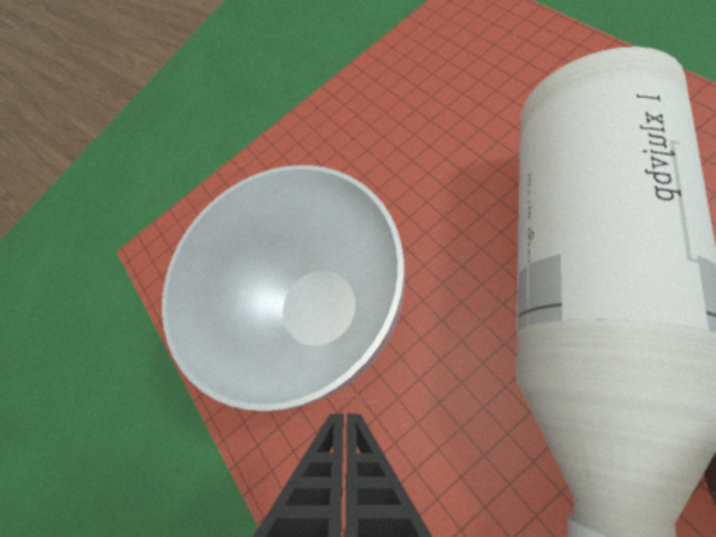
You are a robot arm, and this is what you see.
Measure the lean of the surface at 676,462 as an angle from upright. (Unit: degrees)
58°
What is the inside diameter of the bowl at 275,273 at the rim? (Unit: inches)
3.9 in
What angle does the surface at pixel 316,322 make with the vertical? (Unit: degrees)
90°
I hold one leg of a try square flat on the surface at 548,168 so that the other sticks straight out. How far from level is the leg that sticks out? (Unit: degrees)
39°
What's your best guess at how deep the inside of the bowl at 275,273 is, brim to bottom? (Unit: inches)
2.1 in
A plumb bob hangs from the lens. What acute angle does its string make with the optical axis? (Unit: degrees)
25°
